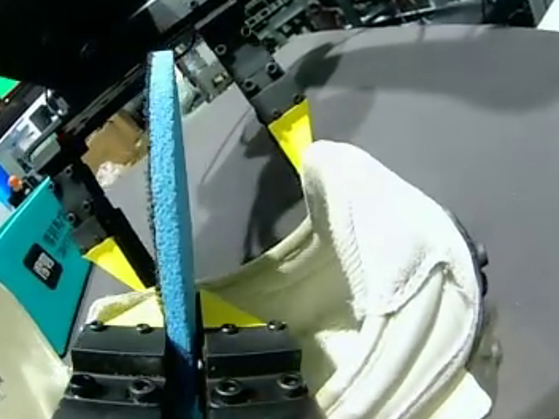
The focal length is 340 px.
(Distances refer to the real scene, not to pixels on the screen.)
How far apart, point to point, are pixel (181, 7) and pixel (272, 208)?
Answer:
Just about 21.2 centimetres.
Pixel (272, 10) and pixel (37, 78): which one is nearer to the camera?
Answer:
Pixel (37, 78) sits closer.
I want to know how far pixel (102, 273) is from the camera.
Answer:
42.0 centimetres from the camera.
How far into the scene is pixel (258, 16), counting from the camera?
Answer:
Depth: 201.2 centimetres.
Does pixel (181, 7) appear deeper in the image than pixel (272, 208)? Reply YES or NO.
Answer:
NO
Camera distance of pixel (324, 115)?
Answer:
Looks like 38.8 centimetres.
